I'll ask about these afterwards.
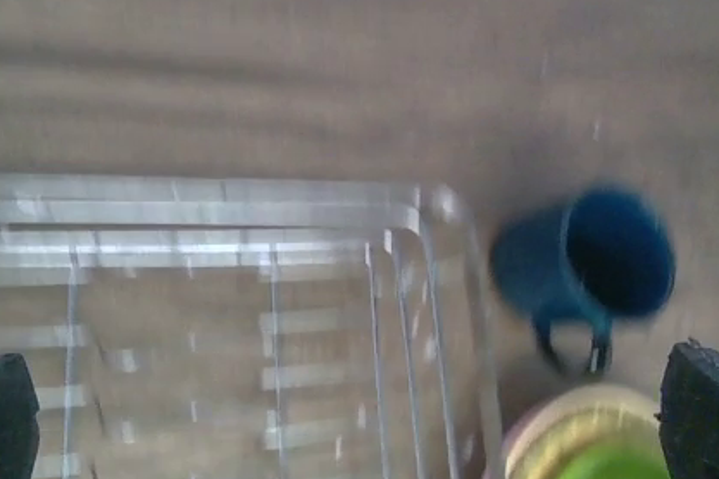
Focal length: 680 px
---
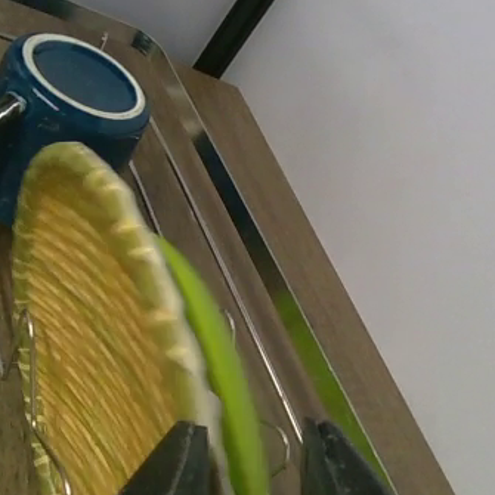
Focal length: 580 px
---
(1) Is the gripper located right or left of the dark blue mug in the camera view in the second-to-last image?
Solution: left
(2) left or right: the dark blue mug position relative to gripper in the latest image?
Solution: left
